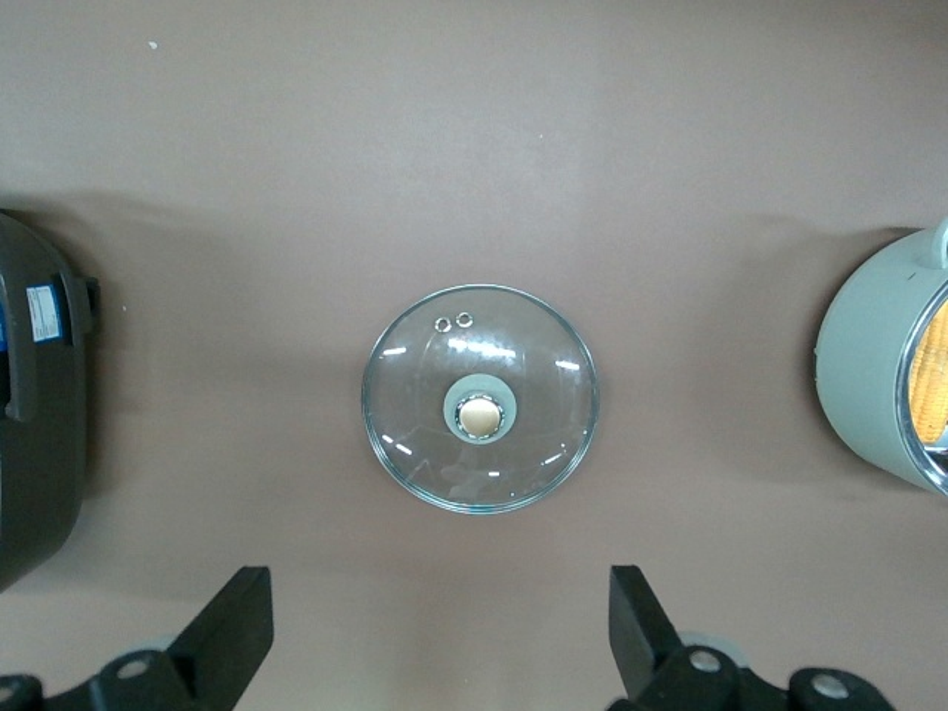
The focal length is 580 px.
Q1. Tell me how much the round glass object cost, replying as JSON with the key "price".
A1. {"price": "can't tell from the photo"}

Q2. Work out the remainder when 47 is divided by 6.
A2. The remainder is 5.

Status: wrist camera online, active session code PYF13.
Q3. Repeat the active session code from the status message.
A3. PYF13

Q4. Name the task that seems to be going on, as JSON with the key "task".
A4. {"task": "probably picking up the glass lid, perhaps to put it on the pot"}

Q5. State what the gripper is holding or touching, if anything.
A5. Nothing; it is empty

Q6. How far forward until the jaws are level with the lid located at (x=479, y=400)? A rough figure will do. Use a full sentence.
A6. In the gripper's forward direction, the gap from the tips to the lid located at (x=479, y=400) measures 0.35m.

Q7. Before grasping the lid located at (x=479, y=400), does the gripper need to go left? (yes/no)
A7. no

